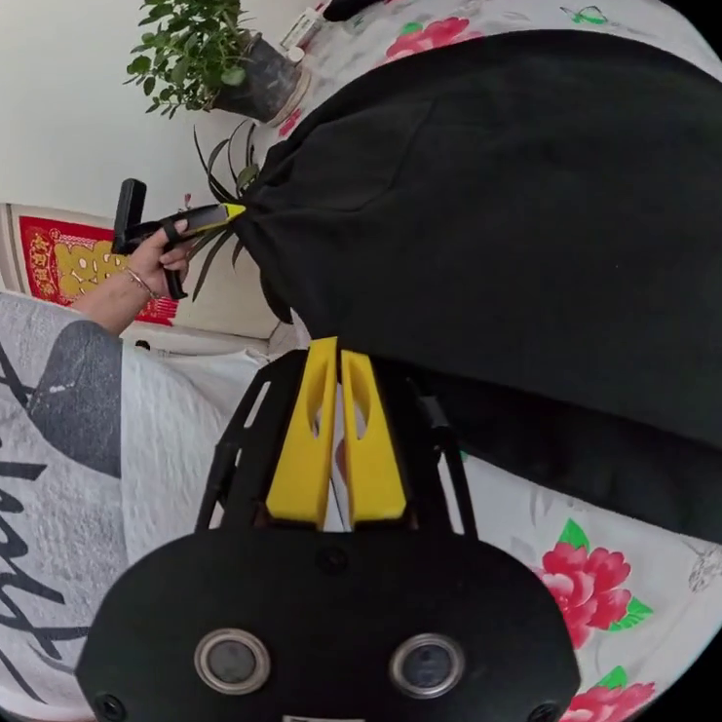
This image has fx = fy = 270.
Q: Is pixel (400,437) or is pixel (174,284) the farther one from the camera? Tell me briefly.
A: I'd go with pixel (174,284).
Q: How far from the camera would you say pixel (312,468) is? Tell me briefly.
A: It's 7.0 cm away.
Q: So how far away from us is pixel (265,471) in this picture? Tell me briefly.
A: Around 6.7 cm.
Q: Tell me how far it is between pixel (400,437) and pixel (312,468). Tell me briefly.
A: ~2.7 cm
Q: Range to pixel (422,520)? Tell me briefly.
A: Approximately 5.9 cm.
Q: depth from camera for pixel (389,478)
Tell me briefly.
A: That's 6.9 cm.
